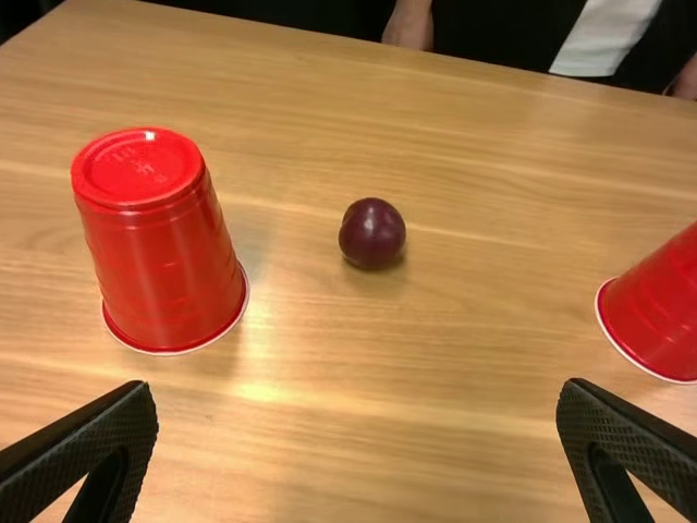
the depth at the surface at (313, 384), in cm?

26.6 centimetres.

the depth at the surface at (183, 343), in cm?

26.6 centimetres.

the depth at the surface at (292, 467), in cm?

23.4 centimetres.

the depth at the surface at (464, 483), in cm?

24.1 centimetres.

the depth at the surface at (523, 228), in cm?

38.8 centimetres.

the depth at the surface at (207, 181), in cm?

22.7 centimetres.

